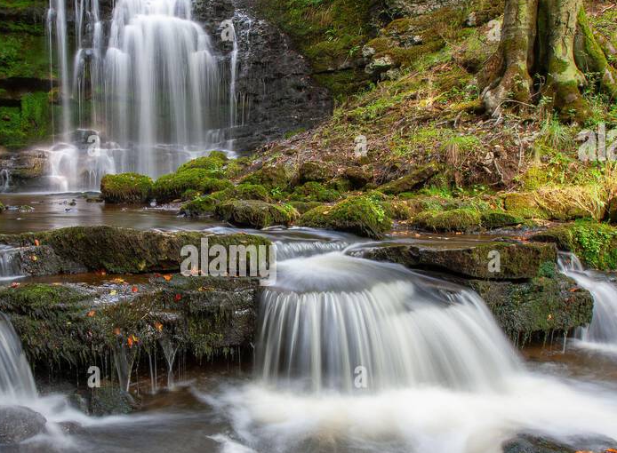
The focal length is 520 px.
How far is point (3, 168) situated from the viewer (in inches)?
566

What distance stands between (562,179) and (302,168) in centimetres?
434

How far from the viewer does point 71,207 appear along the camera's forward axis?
35.1 feet

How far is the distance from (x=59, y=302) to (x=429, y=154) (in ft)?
25.1

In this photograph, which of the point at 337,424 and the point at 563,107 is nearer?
the point at 337,424

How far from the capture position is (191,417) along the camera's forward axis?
13.6ft

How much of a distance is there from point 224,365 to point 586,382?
347 centimetres

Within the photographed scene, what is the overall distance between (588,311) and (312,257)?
3085 millimetres

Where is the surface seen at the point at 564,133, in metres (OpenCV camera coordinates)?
(4.16, -1.45, 9.86)

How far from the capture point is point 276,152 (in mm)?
13600

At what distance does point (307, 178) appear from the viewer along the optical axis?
10.5m

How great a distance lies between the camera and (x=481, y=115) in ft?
36.6

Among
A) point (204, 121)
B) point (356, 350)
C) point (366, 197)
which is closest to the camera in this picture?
point (356, 350)

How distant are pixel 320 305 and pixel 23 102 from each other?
15.0 m

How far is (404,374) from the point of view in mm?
5087

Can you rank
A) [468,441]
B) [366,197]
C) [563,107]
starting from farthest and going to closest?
[563,107] → [366,197] → [468,441]

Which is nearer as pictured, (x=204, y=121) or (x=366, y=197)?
(x=366, y=197)

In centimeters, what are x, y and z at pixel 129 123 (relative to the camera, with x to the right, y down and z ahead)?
(-589, -329, 1704)

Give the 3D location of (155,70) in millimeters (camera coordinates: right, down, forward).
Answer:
(-5137, -5049, 17601)

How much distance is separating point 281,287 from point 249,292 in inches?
14.3

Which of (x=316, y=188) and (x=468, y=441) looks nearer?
(x=468, y=441)

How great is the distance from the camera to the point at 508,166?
9738 mm

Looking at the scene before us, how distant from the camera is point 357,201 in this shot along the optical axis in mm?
8018
